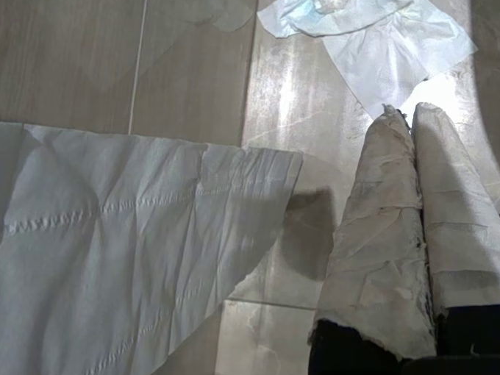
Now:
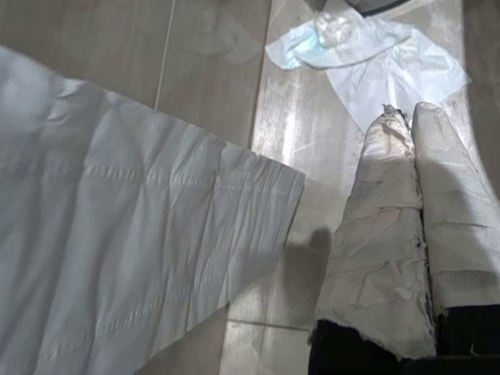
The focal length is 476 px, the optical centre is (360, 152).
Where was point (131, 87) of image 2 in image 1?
[103, 71]
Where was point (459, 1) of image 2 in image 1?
out of view
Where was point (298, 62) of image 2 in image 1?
[293, 29]
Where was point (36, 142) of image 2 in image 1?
out of view
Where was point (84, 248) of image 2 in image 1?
[17, 320]
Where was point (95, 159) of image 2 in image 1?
[22, 213]
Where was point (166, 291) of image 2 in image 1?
[139, 325]
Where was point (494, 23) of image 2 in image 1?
out of view
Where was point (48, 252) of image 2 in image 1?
out of view
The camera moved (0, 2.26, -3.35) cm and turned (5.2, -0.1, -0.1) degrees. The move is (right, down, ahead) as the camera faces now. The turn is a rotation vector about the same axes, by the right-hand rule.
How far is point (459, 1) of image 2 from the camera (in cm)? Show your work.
Match in image 1: out of view, so can't triangulate
Depth ~ 68.9 cm
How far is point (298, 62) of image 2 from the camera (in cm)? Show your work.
Match in image 1: (293, 29)
Lens distortion: small
With the camera's turn undone = (293, 29) rotated by (-5.2, 0.1, 0.1) degrees = (295, 74)
Shift in y = 74 - 62 = 12 px
Pixels from centre = 74 - 152 = -78 px
Depth = (focal length * move down - pixels from centre * move ahead) / shift = (476 * 2.26 - (-78) * (-3.35)) / 12 = (1075.76 - 261.3) / 12 = 814.46 / 12 = 67.9 cm
